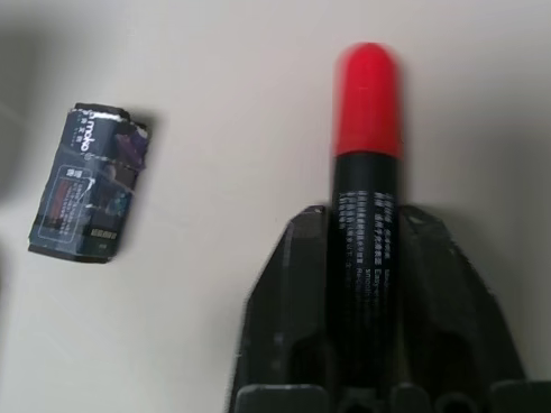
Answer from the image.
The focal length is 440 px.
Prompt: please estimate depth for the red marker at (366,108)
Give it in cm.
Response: It's 12.0 centimetres away.

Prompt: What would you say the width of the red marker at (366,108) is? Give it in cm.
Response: 1.6 centimetres wide.

